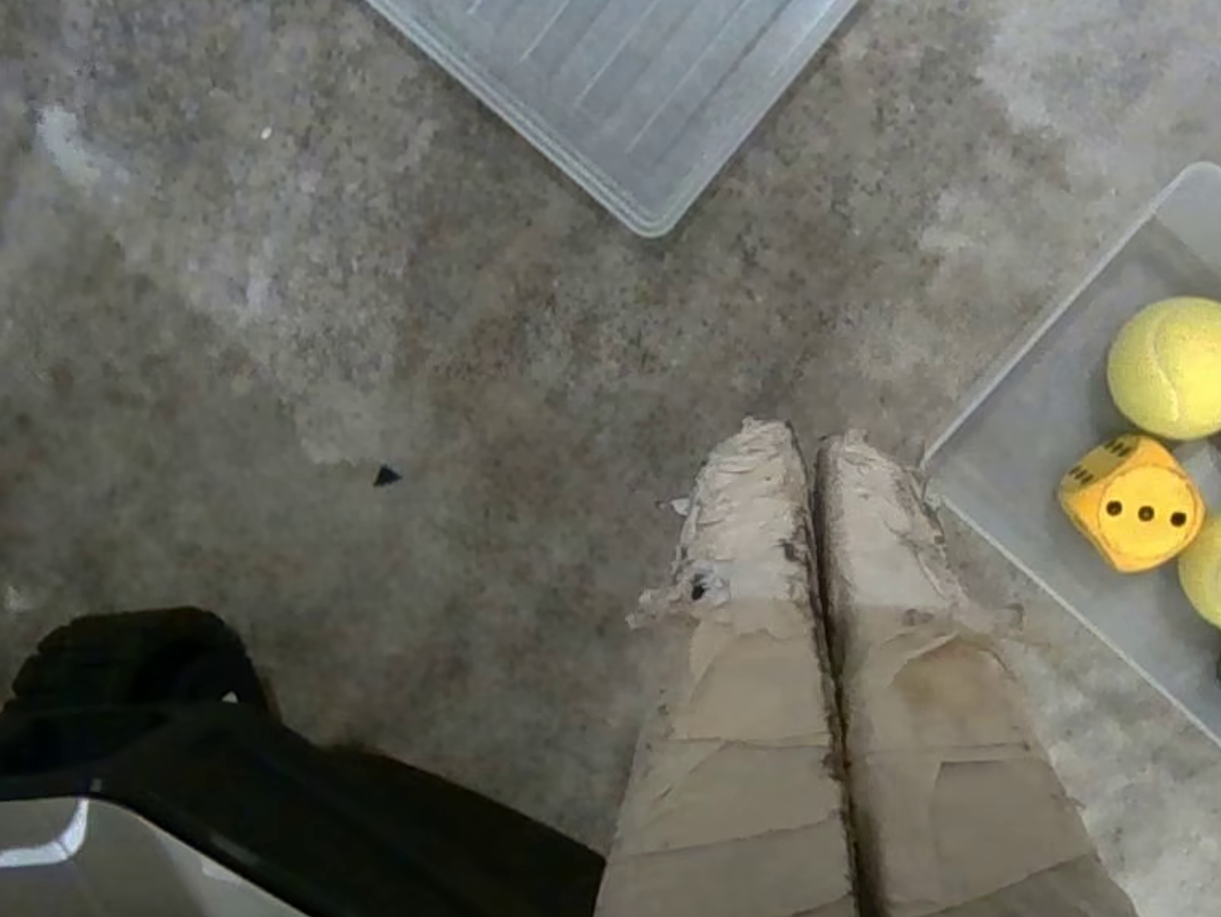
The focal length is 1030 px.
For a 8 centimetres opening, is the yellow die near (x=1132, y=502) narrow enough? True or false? True.
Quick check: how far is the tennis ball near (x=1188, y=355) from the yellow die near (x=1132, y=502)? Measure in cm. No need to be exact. 7 centimetres.
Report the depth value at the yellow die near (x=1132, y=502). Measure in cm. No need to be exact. 46 centimetres.
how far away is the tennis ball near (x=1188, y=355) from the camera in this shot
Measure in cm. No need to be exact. 45 centimetres.
